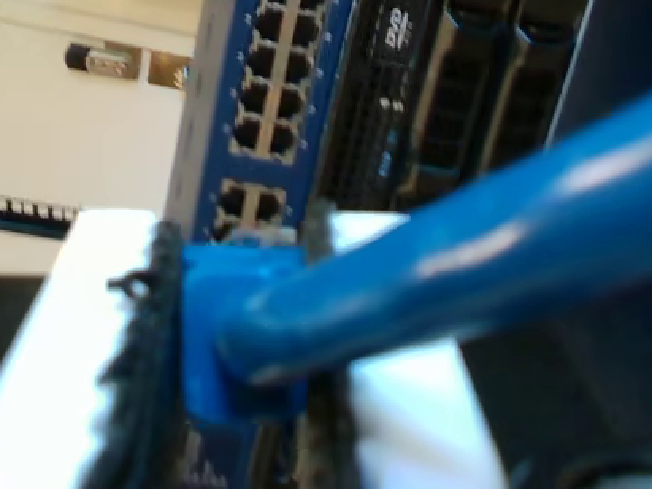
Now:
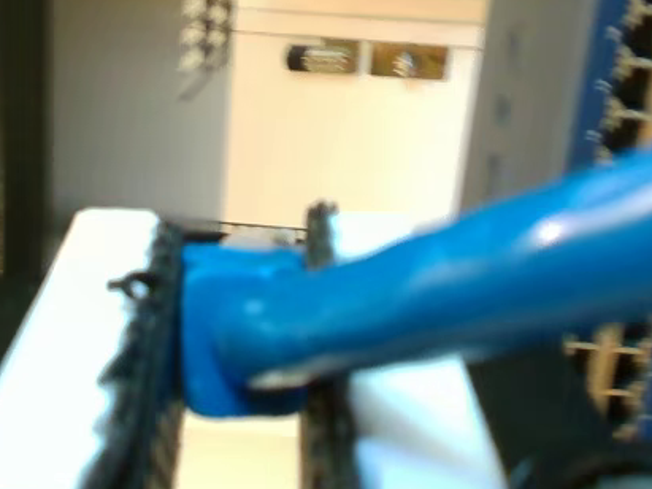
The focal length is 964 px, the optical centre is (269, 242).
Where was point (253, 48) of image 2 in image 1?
[34, 42]
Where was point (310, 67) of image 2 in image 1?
[89, 68]
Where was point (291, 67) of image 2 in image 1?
[70, 65]
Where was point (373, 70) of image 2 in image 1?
[151, 79]
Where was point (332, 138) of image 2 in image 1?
[106, 139]
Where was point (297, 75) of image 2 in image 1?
[78, 75]
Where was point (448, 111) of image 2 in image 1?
hidden
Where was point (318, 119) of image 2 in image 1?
[94, 119]
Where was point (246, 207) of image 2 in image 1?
hidden
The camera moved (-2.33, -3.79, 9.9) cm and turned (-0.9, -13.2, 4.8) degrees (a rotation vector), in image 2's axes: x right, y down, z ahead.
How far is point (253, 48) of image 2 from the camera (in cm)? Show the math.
In image 1: (34, 42)
Lens distortion: small
Without the rotation = (34, 42) rotated by (0.9, 13.2, -4.8) degrees = (244, 43)
Shift in x = 244 - 253 = -9 px, too small to triangulate
Depth by eye ~ 299.2 cm
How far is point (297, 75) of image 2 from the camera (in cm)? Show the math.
In image 1: (78, 75)
Lens distortion: small
Without the rotation = (78, 75) rotated by (0.9, 13.2, -4.8) degrees = (288, 70)
Shift in x = 288 - 297 = -9 px, too small to triangulate
Depth by eye ~ 298.7 cm
